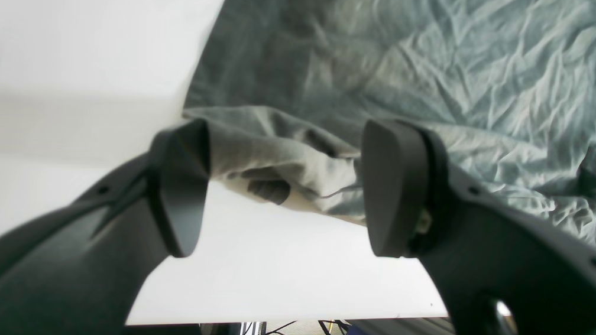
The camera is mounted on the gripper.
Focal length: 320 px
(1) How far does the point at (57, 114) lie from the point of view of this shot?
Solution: In camera coordinates, the point at (57, 114) has a depth of 5.9 inches.
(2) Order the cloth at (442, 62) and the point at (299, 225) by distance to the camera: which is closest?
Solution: Of the cloth at (442, 62) and the point at (299, 225), the camera is closer to the point at (299, 225).
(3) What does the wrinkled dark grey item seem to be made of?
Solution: It seems to be made of soft fabric.
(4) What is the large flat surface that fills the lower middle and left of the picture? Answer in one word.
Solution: Table
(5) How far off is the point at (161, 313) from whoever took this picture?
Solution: Along the camera's viewing axis, the point at (161, 313) is 6.6 inches out.
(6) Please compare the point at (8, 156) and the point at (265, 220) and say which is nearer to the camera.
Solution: Out of the point at (8, 156) and the point at (265, 220), closest to the camera is the point at (8, 156).
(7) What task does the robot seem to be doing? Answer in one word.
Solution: Folding
